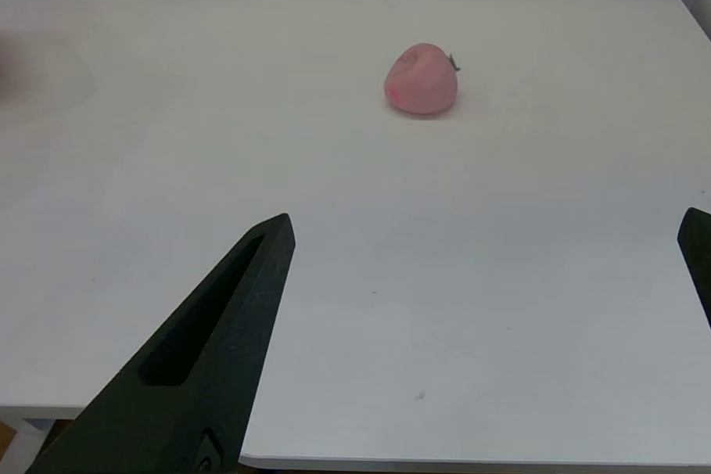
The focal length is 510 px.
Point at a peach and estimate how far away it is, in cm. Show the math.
Pixel: (420, 77)
Endpoints: (420, 43), (420, 116)
Apparent size = 116 − 43 = 73 px
Actual size ≈ 6.0 cm
Distance from the camera = focal length × actual size / apparent size = 510 × 6.0 / 73 = 41.9 cm
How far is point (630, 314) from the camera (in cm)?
28.7
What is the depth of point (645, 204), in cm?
34.9
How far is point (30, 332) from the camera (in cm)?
26.9
